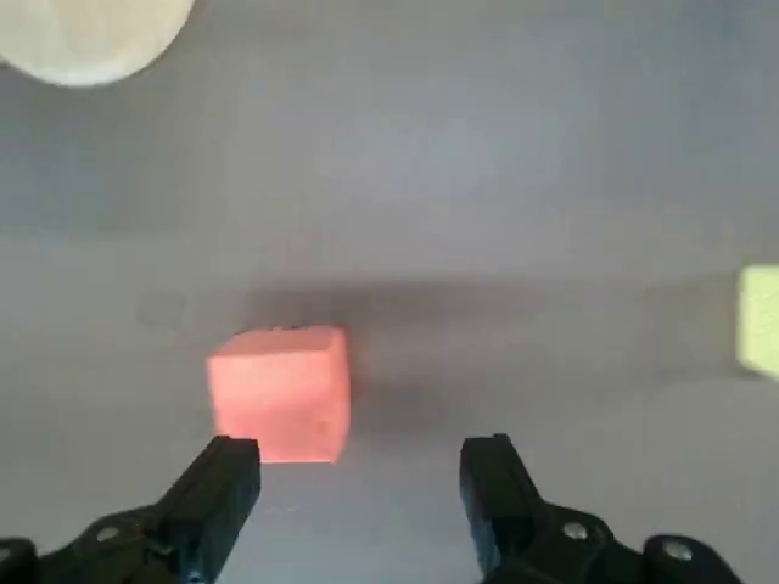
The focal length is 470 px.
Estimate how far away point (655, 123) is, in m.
0.269
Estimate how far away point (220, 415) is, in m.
0.238
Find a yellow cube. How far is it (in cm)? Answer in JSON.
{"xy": [761, 320], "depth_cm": 27.5}
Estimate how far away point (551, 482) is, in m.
0.305
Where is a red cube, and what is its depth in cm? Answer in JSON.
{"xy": [284, 392], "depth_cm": 23.5}
